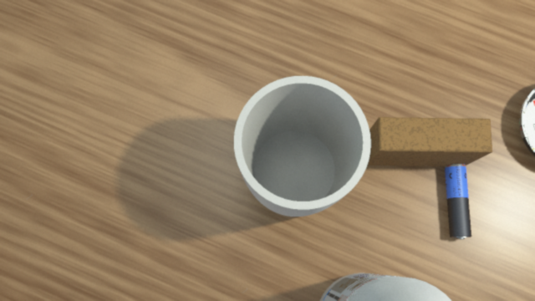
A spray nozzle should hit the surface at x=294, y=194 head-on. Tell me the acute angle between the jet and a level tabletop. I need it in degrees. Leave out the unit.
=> 90
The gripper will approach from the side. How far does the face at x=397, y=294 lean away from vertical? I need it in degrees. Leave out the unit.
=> 28
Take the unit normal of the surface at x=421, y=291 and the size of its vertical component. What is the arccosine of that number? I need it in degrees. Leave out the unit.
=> 62
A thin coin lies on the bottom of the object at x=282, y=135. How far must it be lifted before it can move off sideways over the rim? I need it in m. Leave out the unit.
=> 0.09
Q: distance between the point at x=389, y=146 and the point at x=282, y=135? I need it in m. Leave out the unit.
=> 0.08
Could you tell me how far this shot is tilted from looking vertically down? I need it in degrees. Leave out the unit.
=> 12
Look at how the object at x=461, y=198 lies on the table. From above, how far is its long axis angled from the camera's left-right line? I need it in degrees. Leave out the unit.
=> 90
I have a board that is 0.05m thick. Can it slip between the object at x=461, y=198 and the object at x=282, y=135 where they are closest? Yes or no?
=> Yes.
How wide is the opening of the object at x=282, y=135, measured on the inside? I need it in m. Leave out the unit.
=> 0.07
